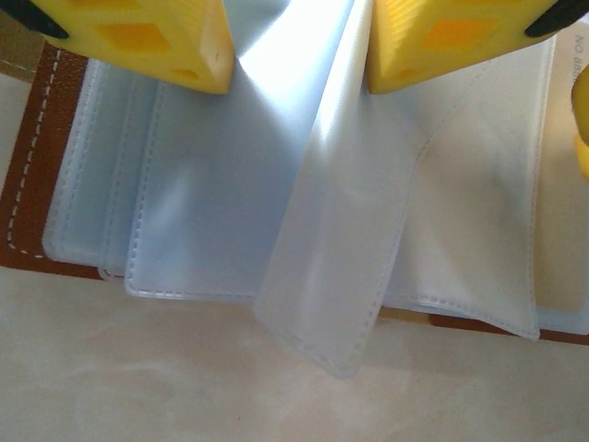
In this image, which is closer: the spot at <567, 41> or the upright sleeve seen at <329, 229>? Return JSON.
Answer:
{"value": "upright sleeve seen at <329, 229>"}
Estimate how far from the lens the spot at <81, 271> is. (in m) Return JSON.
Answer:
{"value_m": 0.084}
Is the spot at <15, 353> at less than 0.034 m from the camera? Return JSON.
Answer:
{"value": false}
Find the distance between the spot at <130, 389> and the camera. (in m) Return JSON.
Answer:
{"value_m": 0.085}
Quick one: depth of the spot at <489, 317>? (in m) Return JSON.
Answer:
{"value_m": 0.092}
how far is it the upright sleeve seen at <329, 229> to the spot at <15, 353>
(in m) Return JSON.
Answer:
{"value_m": 0.073}
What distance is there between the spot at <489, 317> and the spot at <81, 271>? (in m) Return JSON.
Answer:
{"value_m": 0.098}
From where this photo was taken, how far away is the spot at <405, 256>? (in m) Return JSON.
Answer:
{"value_m": 0.090}
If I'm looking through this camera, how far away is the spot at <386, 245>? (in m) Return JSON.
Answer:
{"value_m": 0.088}
